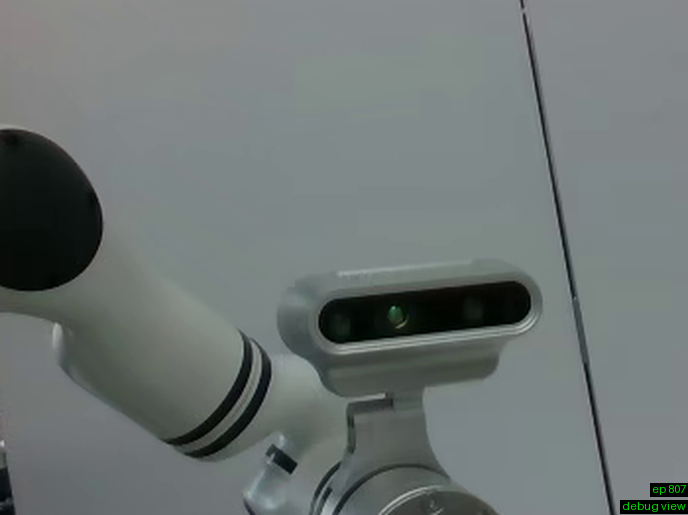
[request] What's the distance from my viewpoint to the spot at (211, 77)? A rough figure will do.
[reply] 83 cm.
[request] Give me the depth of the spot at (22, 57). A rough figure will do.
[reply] 84 cm.
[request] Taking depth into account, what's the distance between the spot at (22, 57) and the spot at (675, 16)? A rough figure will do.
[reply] 45 cm.
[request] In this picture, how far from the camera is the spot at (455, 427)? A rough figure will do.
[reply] 82 cm.
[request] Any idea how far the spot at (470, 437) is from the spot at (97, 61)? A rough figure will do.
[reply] 37 cm.
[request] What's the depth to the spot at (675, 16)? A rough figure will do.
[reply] 81 cm.
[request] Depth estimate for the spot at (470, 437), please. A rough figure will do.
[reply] 82 cm.
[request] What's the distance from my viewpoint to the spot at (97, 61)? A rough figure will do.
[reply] 84 cm.
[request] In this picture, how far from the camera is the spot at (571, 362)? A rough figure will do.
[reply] 81 cm.
